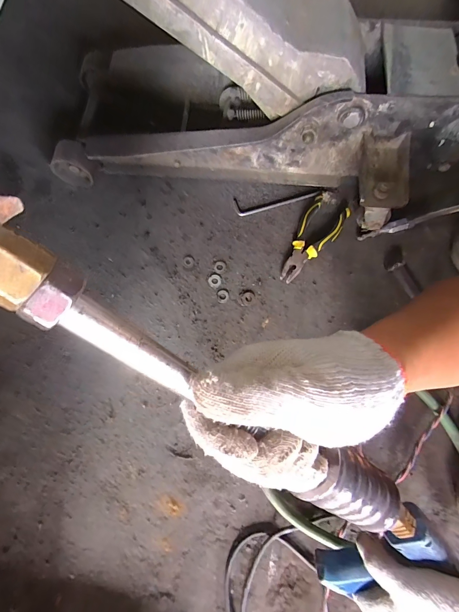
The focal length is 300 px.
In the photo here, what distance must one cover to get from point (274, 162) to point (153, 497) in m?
0.617

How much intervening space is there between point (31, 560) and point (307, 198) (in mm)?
757

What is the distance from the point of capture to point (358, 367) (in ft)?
0.537

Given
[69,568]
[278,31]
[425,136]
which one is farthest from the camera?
[425,136]

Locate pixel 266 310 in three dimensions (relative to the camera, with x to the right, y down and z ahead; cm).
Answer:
(6.7, 0.8, 55.5)

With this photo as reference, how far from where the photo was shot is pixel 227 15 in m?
0.401

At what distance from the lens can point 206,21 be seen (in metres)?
0.413

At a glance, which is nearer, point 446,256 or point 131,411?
point 131,411

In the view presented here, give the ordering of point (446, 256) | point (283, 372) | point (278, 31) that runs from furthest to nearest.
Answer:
point (446, 256) > point (278, 31) > point (283, 372)

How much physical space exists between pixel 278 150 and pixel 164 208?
246mm

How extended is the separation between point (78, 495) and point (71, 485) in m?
0.018

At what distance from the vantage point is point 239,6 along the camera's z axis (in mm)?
385

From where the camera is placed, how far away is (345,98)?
0.440 m

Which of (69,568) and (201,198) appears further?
(201,198)

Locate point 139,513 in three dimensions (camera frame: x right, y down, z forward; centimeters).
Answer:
(-13.6, 31.3, 46.0)

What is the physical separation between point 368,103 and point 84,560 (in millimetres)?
793

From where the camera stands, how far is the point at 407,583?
0.287 meters

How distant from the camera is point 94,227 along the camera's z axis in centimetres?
61.4

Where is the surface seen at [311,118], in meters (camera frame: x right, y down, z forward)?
(0.131, -0.299, 0.486)

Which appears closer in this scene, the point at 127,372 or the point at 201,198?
the point at 127,372

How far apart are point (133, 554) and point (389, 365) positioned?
1.604ft

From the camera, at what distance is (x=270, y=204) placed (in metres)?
0.616

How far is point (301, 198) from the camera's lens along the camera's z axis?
613 millimetres
